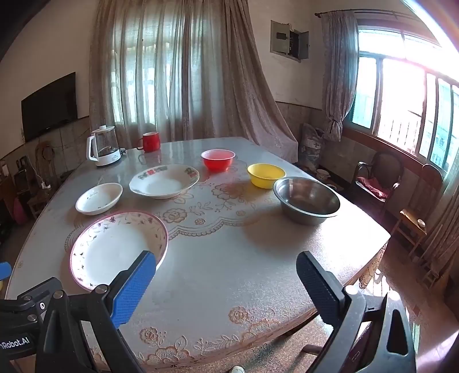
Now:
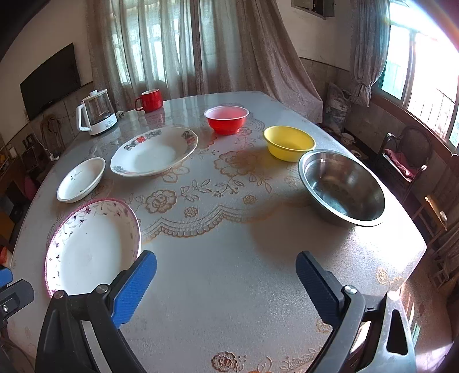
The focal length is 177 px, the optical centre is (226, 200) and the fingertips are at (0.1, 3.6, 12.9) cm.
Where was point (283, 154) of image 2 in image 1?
[262, 183]
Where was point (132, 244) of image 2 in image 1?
[158, 241]
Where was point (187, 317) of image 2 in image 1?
[206, 286]
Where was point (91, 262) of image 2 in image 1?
[119, 256]
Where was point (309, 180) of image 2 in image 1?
[282, 197]
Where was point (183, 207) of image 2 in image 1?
[193, 218]
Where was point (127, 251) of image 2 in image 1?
[153, 246]
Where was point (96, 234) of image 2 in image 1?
[122, 237]
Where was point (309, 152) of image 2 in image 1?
[280, 179]
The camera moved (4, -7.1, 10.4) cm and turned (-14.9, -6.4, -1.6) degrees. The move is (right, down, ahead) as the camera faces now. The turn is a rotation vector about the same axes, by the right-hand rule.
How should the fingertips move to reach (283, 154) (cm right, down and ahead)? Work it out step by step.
Match in image 1: (262, 183)
Lens distortion: too large to triangulate
Estimated depth: about 33.3 cm
Right of the camera: about 11.3 cm
Down from the camera: about -9.2 cm
From the fingertips = (right, down, depth) - fingertips = (11.3, -9.2, 33.3) - (0.1, 3.6, 12.9) = (11.2, -12.8, 20.4) cm
Between the fingers? no
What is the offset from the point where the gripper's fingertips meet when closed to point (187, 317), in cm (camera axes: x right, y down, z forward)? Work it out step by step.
Match in image 1: (206, 286)
Lens distortion: too large to triangulate
Estimated depth: about 16.4 cm
Right of the camera: about -4.4 cm
Down from the camera: about 13.3 cm
From the fingertips = (right, down, depth) - fingertips = (-4.4, 13.3, 16.4) - (0.1, 3.6, 12.9) = (-4.5, 9.7, 3.5) cm
Between the fingers? no
